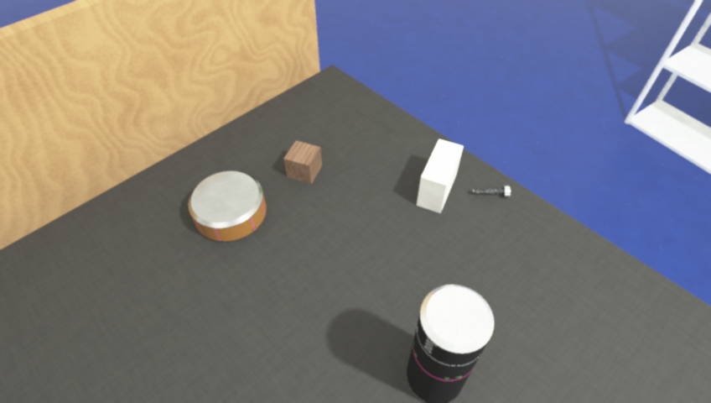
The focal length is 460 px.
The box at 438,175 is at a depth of 52.7 cm.
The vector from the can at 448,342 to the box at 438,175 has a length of 24.3 cm.
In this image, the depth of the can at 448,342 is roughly 32.2 cm.
